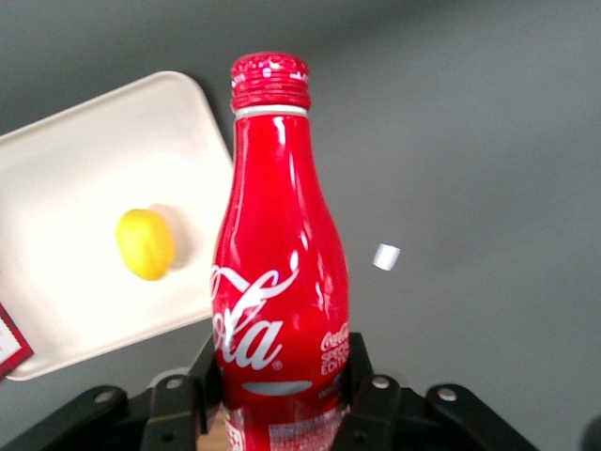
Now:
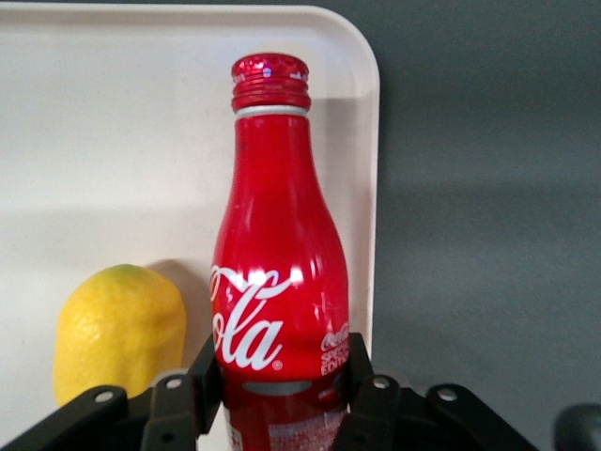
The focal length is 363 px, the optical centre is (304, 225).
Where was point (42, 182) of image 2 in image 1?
[78, 189]
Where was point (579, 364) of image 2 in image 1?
[354, 183]
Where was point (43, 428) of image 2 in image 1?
on the gripper
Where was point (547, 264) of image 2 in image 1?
[316, 141]
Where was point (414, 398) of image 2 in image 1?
on the gripper
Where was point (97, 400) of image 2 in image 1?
on the gripper
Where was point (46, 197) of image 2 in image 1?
[82, 195]
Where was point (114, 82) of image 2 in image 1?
[88, 133]
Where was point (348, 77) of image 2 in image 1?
[186, 91]
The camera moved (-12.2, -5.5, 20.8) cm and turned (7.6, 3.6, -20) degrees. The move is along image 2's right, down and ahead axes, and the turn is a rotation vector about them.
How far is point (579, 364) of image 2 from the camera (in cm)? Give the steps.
Match in image 1: (354, 183)
Lens distortion: small
Without the rotation = (354, 183) rotated by (-7.6, -3.6, 20) degrees = (334, 246)
Parallax in x = 334 - 579 = -245 px
Pixels from centre = 334 - 304 = 30 px
Depth = (focal length * move right - pixels from centre * move ahead) / parallax = (363 * (-12.2) - 30 * 20.8) / (-245) = (-4428.6 - 624) / (-245) = -5052.6 / (-245) = 20.6 cm
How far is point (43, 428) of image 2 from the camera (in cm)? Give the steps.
Match in image 1: it moves with the camera, so can't triangulate
Depth ≈ 8.8 cm
